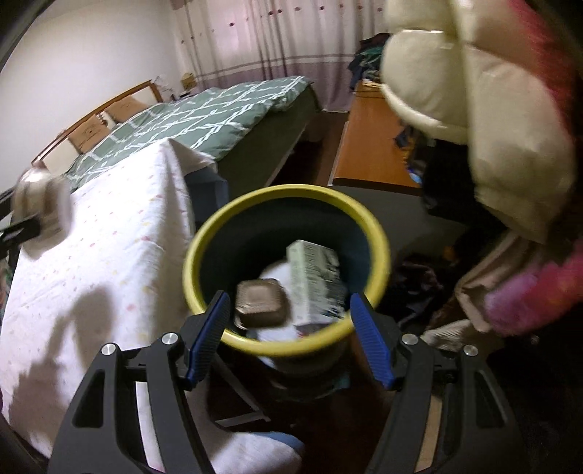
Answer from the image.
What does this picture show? A gripper's dark fingers reach over a room with patterned bedding, a cluttered floor and a round container holding a few items.
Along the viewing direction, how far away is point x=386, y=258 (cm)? 21.5
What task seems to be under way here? The gripper seems to be putting items into a container or taking them out.
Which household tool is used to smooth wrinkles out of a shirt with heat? A clothes iron
